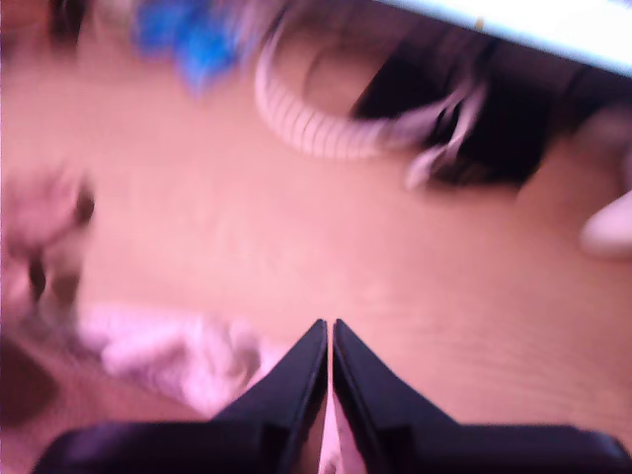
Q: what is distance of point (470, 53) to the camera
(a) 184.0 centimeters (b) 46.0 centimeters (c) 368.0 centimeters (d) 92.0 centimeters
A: (b) 46.0 centimeters
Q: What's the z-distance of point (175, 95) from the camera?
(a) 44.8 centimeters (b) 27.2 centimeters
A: (a) 44.8 centimeters
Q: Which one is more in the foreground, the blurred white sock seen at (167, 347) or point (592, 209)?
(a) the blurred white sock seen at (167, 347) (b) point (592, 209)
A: (a) the blurred white sock seen at (167, 347)
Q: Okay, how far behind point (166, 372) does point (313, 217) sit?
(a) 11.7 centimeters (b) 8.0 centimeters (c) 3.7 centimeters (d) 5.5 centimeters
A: (a) 11.7 centimeters
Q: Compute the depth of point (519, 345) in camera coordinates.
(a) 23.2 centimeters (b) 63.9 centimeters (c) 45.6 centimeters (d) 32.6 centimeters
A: (d) 32.6 centimeters
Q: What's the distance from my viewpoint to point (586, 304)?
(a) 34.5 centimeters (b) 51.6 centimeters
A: (a) 34.5 centimeters
